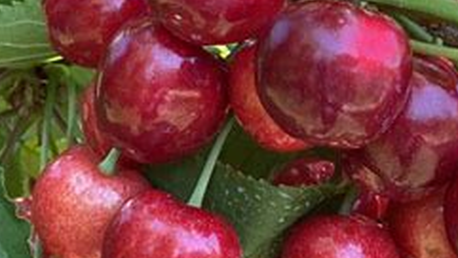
Prompt: Tell me if the dark red cherry @ (333, 73) would slide into a 5 cm opening without touching the sides. Answer yes or no.
Response: yes

Prompt: The dark red cherry @ (333, 73) to the cherry stem @ (209, 165), how far?
Response: 4 cm

